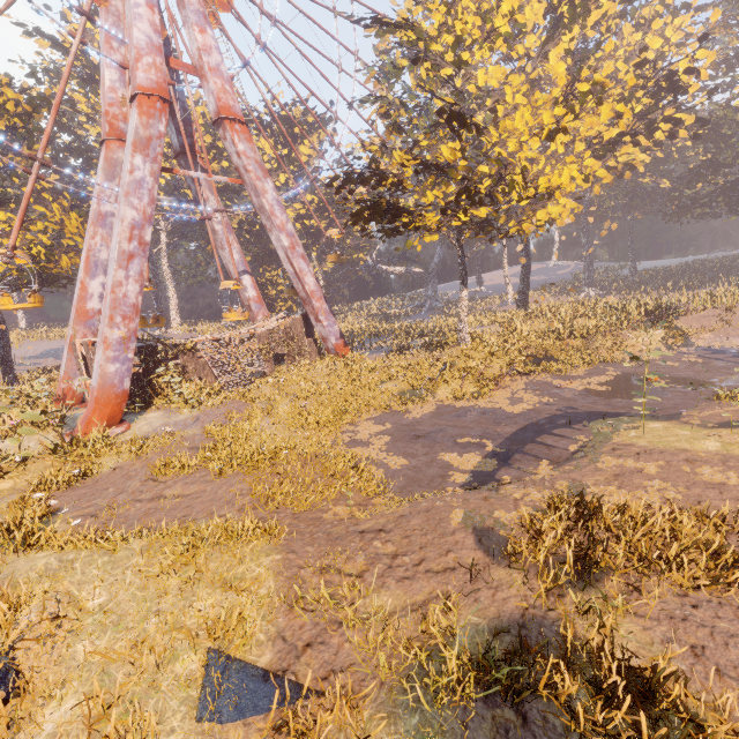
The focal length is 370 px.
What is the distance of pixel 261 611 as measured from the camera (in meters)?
5.63

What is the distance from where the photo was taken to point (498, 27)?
1602cm

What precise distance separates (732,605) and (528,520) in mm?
2749

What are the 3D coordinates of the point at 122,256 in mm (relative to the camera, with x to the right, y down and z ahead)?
(-11290, -5156, 16922)

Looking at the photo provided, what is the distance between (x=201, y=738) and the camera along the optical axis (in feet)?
13.2

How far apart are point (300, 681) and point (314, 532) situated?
3.01m

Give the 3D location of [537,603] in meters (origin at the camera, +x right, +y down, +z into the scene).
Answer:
(2.39, 3.33, 5.27)

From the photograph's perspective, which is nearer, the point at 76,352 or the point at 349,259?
the point at 76,352

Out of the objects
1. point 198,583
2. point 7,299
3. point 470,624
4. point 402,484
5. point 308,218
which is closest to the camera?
point 470,624

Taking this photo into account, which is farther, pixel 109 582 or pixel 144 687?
pixel 109 582

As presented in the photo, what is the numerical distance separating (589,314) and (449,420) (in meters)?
19.5

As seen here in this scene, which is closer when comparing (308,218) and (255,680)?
(255,680)

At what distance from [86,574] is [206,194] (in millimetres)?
26330

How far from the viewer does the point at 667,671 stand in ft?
13.0

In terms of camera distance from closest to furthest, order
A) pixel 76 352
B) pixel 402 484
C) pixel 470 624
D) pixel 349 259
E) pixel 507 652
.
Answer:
pixel 507 652
pixel 470 624
pixel 402 484
pixel 76 352
pixel 349 259

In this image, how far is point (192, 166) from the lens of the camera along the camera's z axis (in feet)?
78.3

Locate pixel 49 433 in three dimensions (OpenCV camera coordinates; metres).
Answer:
(-14.24, 2.85, 16.42)

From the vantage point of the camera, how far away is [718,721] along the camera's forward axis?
3693 mm

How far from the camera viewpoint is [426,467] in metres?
10.8

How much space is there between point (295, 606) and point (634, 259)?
2691 inches

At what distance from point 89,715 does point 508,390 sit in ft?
54.9

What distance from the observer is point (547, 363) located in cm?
2089

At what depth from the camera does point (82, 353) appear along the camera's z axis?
2105 cm
